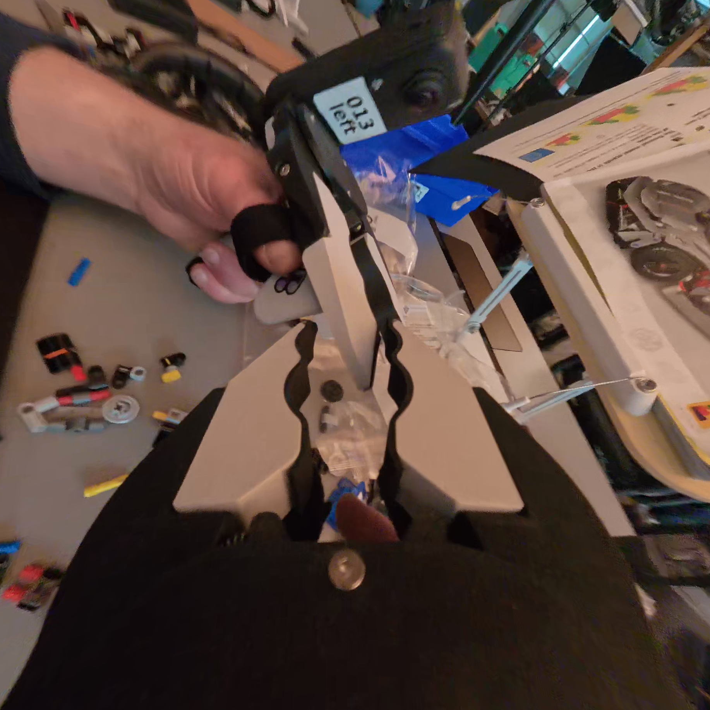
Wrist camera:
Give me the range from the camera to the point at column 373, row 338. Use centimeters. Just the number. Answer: 13.6
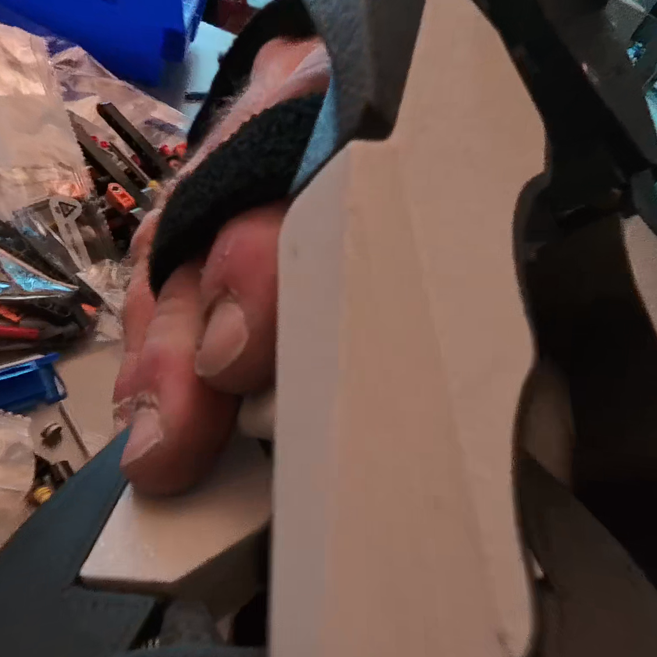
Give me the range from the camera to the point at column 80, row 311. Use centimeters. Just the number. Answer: 21.8
